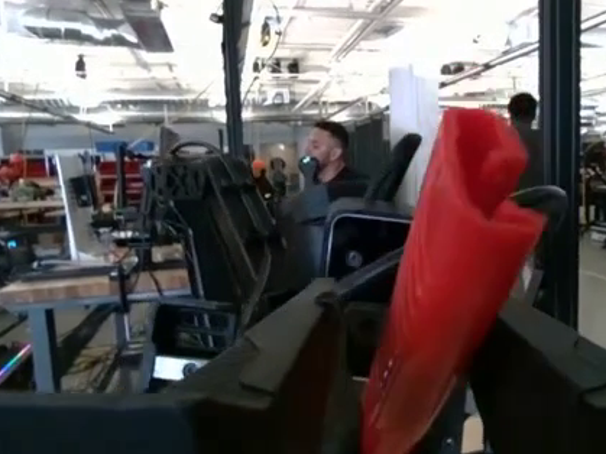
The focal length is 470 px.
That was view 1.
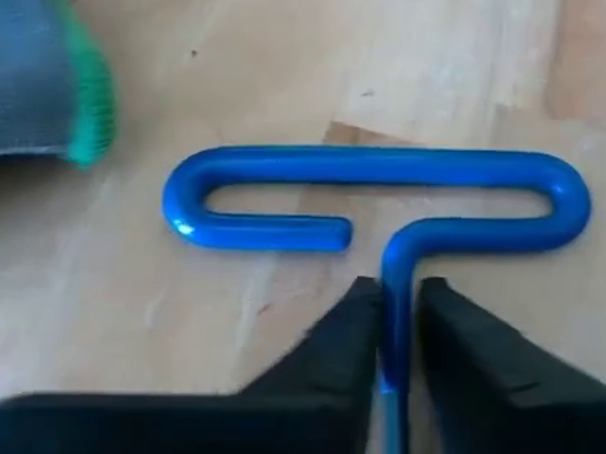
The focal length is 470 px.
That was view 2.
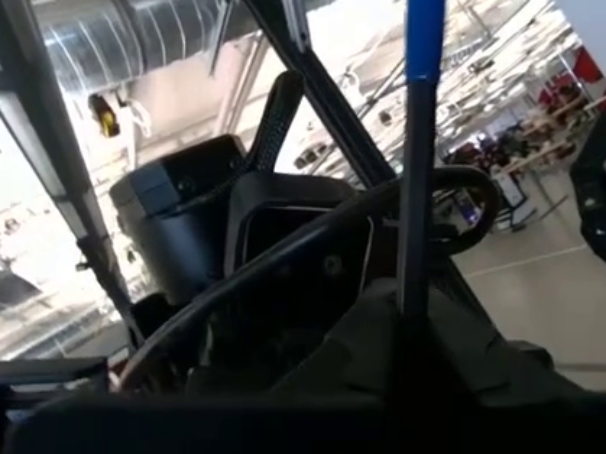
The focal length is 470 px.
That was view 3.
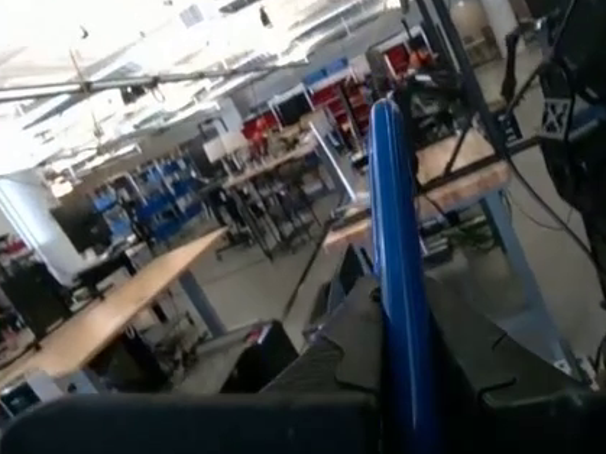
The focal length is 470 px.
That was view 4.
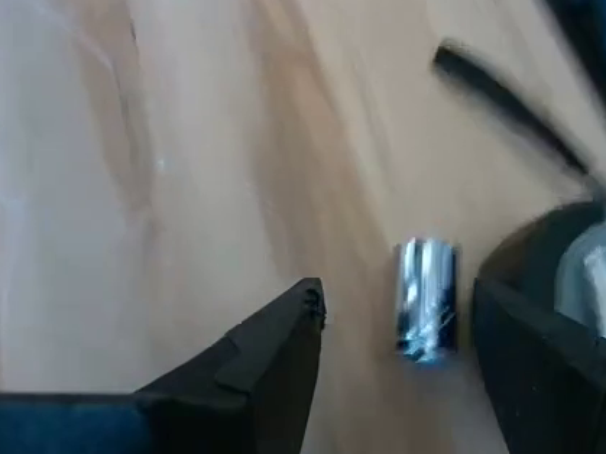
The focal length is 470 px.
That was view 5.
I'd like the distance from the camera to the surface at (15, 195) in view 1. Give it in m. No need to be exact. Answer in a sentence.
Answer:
I'd estimate 4.5 metres.
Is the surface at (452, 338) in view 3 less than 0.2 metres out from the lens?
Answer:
yes
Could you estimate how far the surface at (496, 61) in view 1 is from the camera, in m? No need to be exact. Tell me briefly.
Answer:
Estimated at 4.6 metres.
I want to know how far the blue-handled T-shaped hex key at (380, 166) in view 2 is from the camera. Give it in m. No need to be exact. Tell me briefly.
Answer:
Close to 0.1 metres.
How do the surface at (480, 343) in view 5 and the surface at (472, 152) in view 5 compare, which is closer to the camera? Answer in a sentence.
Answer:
The nearer one is the surface at (480, 343) in view 5.
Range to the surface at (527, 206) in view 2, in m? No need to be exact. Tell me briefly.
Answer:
Roughly 0.1 metres from the viewpoint.
